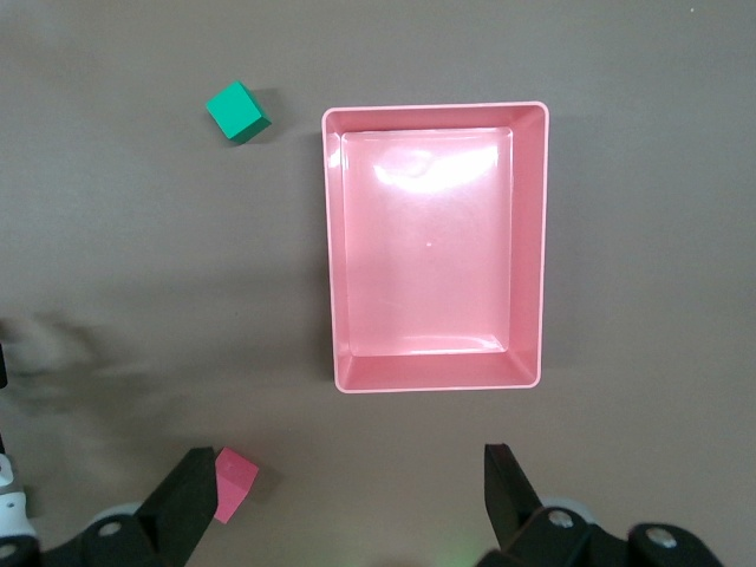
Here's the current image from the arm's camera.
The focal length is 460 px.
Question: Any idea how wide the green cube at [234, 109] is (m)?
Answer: about 0.052 m

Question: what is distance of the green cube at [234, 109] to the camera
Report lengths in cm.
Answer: about 53.0 cm

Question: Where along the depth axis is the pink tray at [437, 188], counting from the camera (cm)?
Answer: about 59.4 cm

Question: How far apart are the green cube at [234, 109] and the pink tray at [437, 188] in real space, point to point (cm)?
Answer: about 26.5 cm

